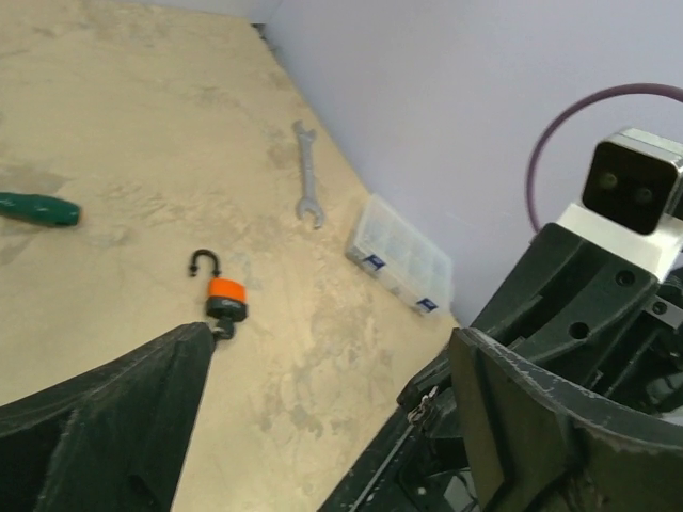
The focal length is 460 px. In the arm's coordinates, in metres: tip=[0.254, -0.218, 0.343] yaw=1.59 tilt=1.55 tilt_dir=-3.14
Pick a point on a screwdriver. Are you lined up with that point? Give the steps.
Screwdriver: pixel (42, 210)
Where the gripper would land if lowered straight down: (70, 511)
Gap right in the image ≈ -0.116 m
Gap up in the image ≈ 0.227 m
Image right, in the arm's axes = (cos(yaw), sin(yaw)) = (cos(1.59), sin(1.59)) = (-0.019, 1.000)
Image up, in the arm's axes = (-sin(yaw), cos(yaw)) = (-1.000, -0.019)
Move = gap right · image right + gap up · image up = -0.116 · (-0.019, 1.000) + 0.227 · (-1.000, -0.019) = (-0.225, -0.120) m
Goal = tip + move = (0.254, -0.218) + (-0.225, -0.120) = (0.029, -0.338) m
Length of the move = √((-0.225)² + (-0.120)²) = 0.255 m
Lined up (within 0.02 m)? 0.255 ≥ 0.02, so no
